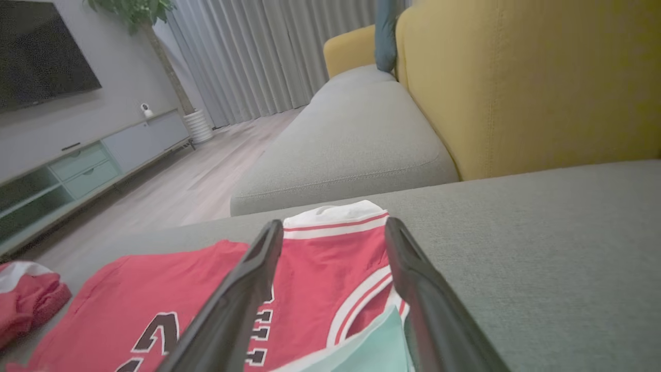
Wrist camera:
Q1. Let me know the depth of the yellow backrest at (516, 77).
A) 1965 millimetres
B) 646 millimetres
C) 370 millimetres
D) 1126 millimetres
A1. C

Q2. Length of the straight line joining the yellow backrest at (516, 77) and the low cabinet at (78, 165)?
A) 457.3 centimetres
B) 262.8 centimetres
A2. B

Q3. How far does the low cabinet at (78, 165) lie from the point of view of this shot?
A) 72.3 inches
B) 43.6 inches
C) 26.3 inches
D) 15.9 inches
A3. A

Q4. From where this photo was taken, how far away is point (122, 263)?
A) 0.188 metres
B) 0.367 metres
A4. B

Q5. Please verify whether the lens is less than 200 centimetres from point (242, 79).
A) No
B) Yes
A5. A

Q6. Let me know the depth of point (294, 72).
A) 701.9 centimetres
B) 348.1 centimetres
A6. B

